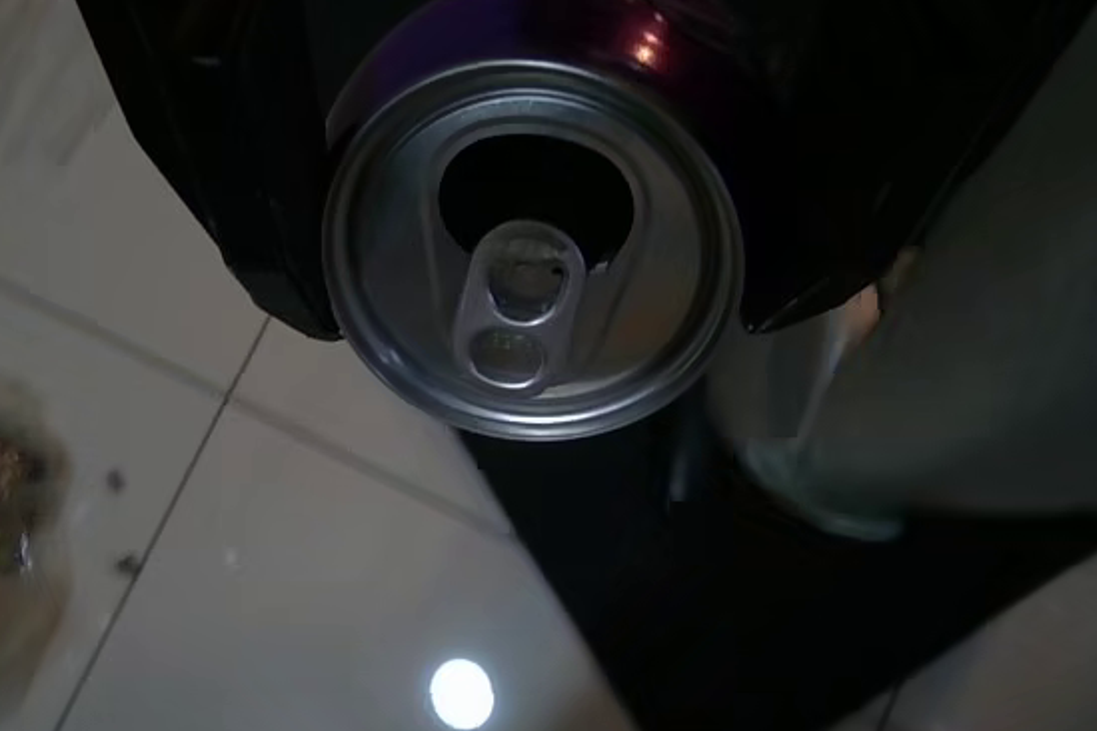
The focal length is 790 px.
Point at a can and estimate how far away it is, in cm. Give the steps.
Pixel: (532, 244)
Endpoints: (334, 182), (726, 182)
Size in pixels = 726 - 334 = 392 px
Actual size ≈ 4.1 cm
Distance from the camera = focal length * actual size / size in pixels = 790 * 4.1 / 392 = 8.3 cm
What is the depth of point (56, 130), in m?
0.71
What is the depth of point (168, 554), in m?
0.70
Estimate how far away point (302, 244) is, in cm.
8.6
